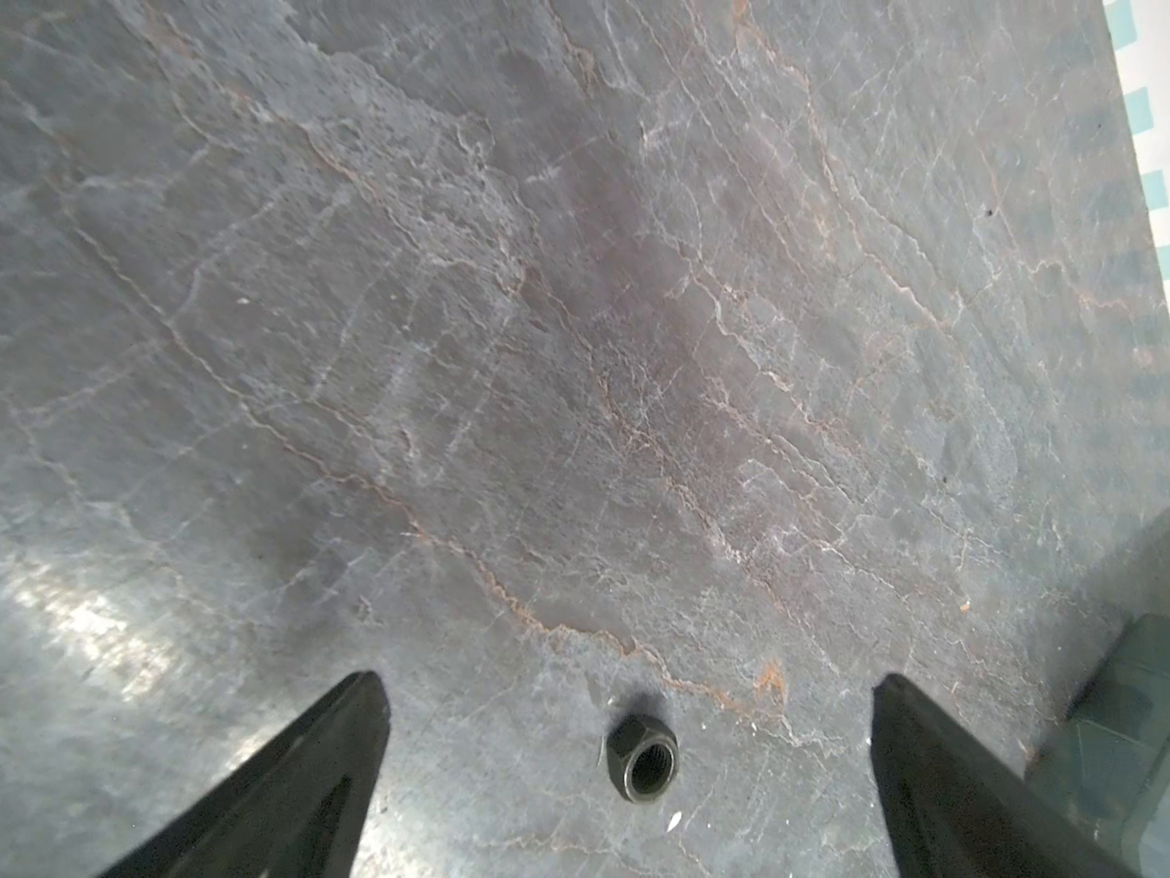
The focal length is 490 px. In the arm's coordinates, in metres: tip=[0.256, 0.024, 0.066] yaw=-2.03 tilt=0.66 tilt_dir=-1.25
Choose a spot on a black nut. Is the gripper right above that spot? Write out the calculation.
Black nut: pixel (640, 748)
Where the gripper would land: (520, 604)
Offset right in the image: about 0.034 m
Offset up in the image: about -0.044 m
Image right, in the arm's axes = (cos(yaw), sin(yaw)) = (cos(-2.03), sin(-2.03)) = (-0.443, -0.896)
Image up, in the arm's axes = (-sin(yaw), cos(yaw)) = (0.896, -0.443)
Move = offset right * image right + offset up * image up = 0.034 * (-0.443, -0.896) + (-0.044) * (0.896, -0.443) = (-0.054, -0.011) m
Target = tip + move = (0.256, 0.024) + (-0.054, -0.011) = (0.202, 0.013) m
Length of the move = sqrt((-0.054)^2 + (-0.011)^2) = 0.055 m
Lined up (within 0.02 m)? 0.055 >= 0.02, so no
